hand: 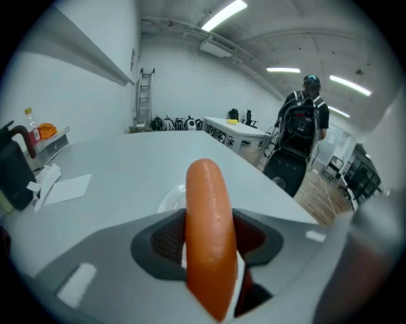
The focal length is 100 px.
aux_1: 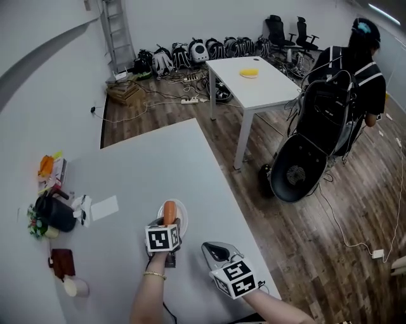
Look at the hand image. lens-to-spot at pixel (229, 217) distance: 0.07 m
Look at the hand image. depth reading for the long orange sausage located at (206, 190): 0.08 m
